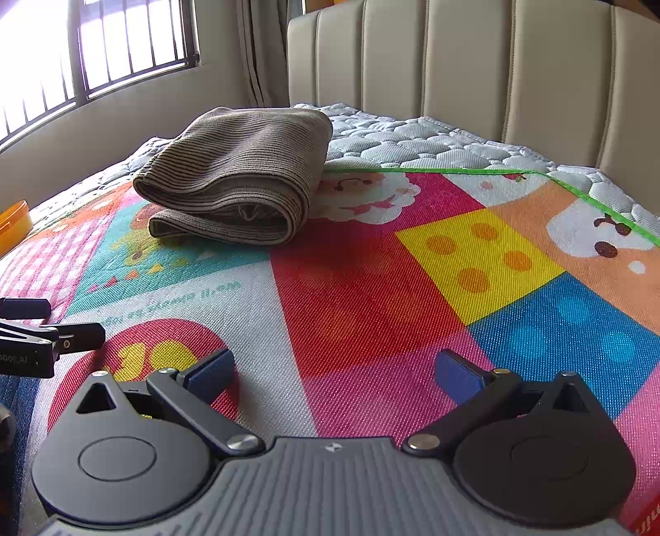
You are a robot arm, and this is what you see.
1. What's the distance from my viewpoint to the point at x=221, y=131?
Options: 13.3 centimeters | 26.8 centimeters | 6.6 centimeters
26.8 centimeters
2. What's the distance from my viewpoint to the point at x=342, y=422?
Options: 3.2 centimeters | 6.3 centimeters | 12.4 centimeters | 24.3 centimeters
12.4 centimeters
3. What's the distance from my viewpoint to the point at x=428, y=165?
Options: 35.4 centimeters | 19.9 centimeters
35.4 centimeters
